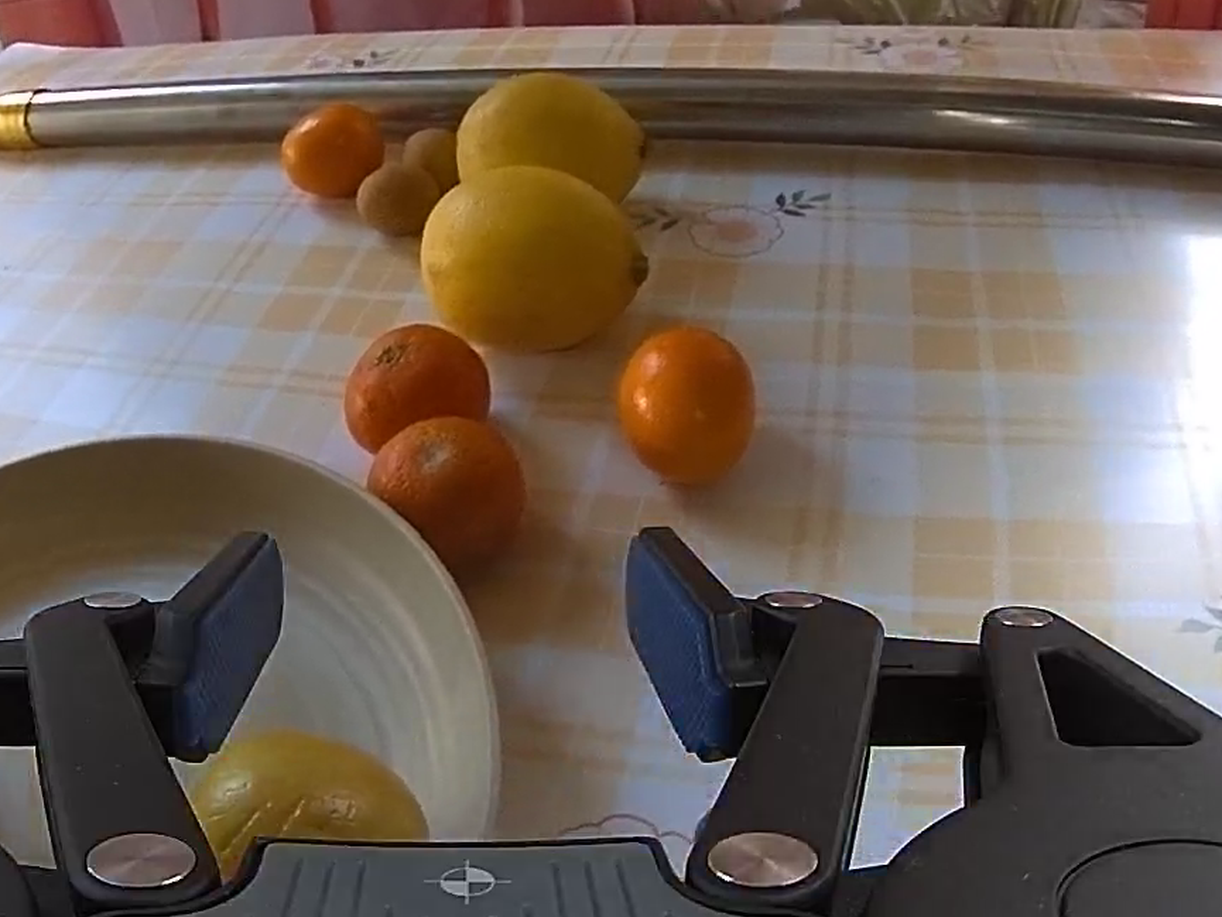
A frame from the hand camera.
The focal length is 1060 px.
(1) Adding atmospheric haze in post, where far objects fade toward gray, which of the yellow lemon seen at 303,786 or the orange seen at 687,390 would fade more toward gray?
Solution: The orange.
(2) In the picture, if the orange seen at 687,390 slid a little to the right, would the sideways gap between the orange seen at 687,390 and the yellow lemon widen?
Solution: Yes.
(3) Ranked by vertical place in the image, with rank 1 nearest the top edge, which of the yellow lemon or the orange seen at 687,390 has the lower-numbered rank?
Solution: The orange.
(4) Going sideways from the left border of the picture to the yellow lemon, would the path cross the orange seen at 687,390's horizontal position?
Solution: No.
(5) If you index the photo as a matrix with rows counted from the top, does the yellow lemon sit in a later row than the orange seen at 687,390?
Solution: Yes.
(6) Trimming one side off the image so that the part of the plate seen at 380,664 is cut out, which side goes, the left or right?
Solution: Left.
